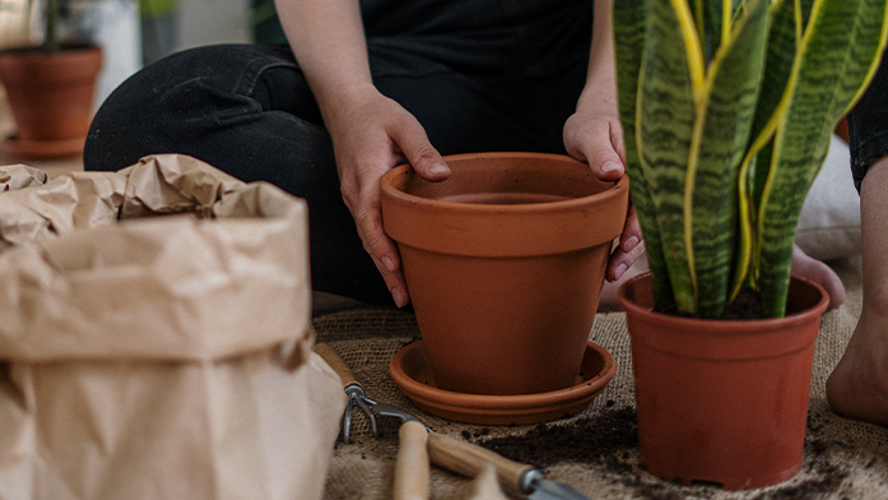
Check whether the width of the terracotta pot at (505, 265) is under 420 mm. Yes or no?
Yes.
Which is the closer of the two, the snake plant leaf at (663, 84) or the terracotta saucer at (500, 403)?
The snake plant leaf is closer to the camera.
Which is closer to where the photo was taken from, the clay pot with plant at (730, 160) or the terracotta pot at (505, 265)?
The nearer one is the clay pot with plant.
